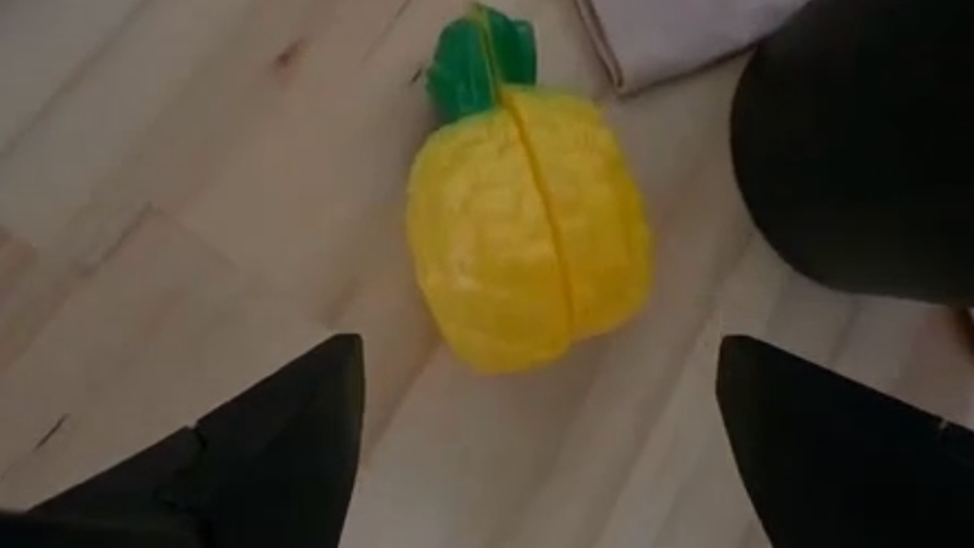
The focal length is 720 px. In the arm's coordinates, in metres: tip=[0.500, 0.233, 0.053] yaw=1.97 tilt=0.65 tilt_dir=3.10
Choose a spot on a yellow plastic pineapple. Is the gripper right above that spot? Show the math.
Yellow plastic pineapple: at (526, 224)
Spot straight below the gripper: (453, 391)
Error right in the image ≈ 0.002 m
Error up in the image ≈ 0.027 m
Image right, in the arm's axes = (cos(yaw), sin(yaw)) = (cos(1.97), sin(1.97)) = (-0.389, 0.921)
Image up, in the arm's axes = (-sin(yaw), cos(yaw)) = (-0.921, -0.389)
Move = error right × image right + error up × image up = 0.002 × (-0.389, 0.921) + 0.027 × (-0.921, -0.389) = (-0.026, -0.009) m
Goal = tip + move = (0.500, 0.233) + (-0.026, -0.009) = (0.474, 0.224) m
Length of the move = √((-0.026)² + (-0.009)²) = 0.028 m
Lined up (within 0.02 m)? 0.028 ≥ 0.02, so no
